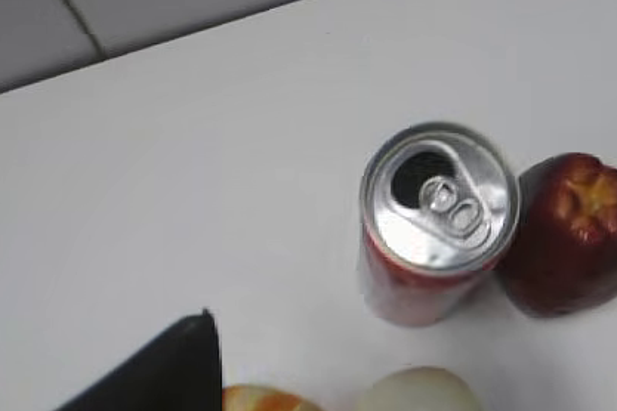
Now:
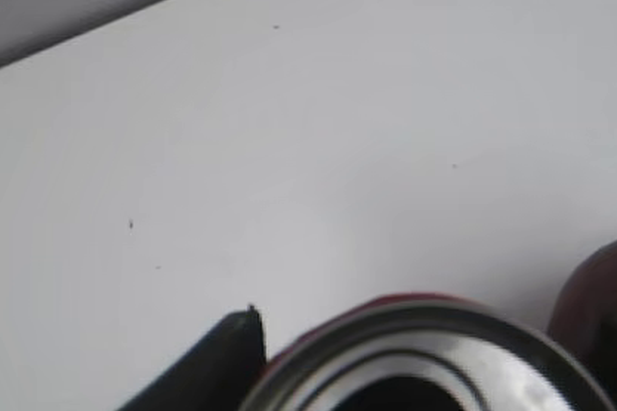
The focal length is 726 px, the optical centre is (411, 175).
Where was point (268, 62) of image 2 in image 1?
[329, 52]
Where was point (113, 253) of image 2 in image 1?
[227, 161]
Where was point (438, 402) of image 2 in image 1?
[447, 167]
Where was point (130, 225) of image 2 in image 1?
[238, 145]
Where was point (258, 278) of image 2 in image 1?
[317, 182]
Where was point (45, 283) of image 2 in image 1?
[183, 175]
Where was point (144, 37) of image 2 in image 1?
[250, 30]
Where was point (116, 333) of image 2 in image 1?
[228, 208]
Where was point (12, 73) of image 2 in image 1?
[164, 45]
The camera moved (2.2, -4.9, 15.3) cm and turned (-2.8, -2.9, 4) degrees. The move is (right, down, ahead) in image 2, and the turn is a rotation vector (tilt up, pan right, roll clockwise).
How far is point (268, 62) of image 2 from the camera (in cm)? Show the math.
In image 1: (329, 52)
Lens distortion: small
Corrected for the turn = (329, 52) rotated by (2.8, 2.9, -4) degrees = (356, 21)
Shift in x = 356 - 268 = 88 px
Pixels from centre = 356 - 411 = -55 px
Depth = (focal length * move right - pixels from centre * move ahead) / shift = (726 * 2.2 - (-55) * 15.3) / 88 = (1597.2 - (-841.5)) / 88 = 2438.7 / 88 = 27.7 cm
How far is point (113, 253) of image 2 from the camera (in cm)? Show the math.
In image 1: (227, 161)
Lens distortion: small
Corrected for the turn = (227, 161) rotated by (2.8, 2.9, -4) degrees = (264, 137)
Shift in x = 264 - 113 = 151 px
Pixels from centre = 264 - 411 = -147 px
Depth = (focal length * move right - pixels from centre * move ahead) / shift = (726 * 2.2 - (-147) * 15.3) / 151 = (1597.2 - (-2249.1)) / 151 = 3846.3 / 151 = 25.5 cm
